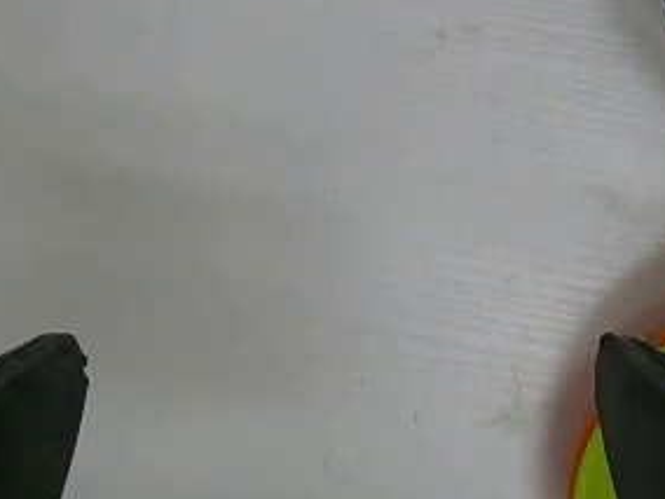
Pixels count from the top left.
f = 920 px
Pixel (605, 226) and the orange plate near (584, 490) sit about 90 mm from each other.
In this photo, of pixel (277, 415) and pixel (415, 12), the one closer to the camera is pixel (415, 12).
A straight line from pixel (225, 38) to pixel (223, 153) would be 34 mm long.
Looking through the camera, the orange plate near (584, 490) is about 300 mm away.
